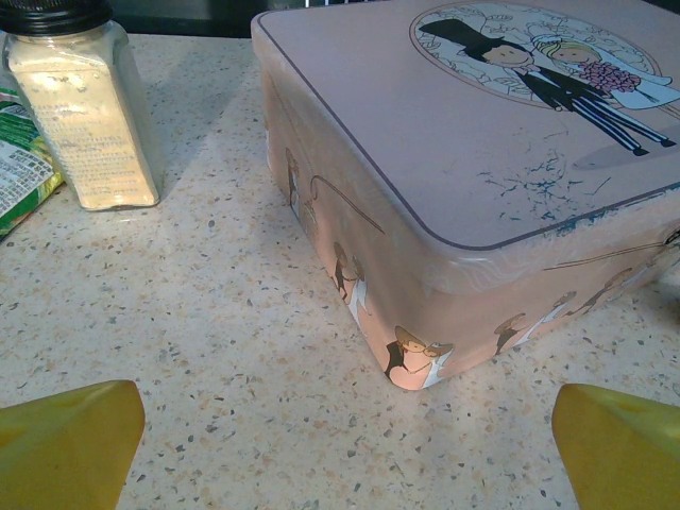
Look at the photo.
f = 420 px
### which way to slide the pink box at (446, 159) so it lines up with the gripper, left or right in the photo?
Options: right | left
left

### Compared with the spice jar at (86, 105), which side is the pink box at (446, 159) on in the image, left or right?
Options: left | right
right

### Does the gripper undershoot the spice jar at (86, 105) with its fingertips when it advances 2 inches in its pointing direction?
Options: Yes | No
Yes

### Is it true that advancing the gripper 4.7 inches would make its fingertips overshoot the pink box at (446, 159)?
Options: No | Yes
Yes

